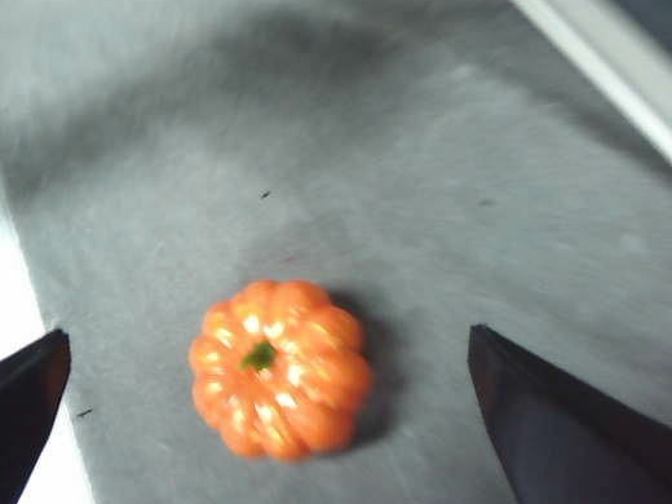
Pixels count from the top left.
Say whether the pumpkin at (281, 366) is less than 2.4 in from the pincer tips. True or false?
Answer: false
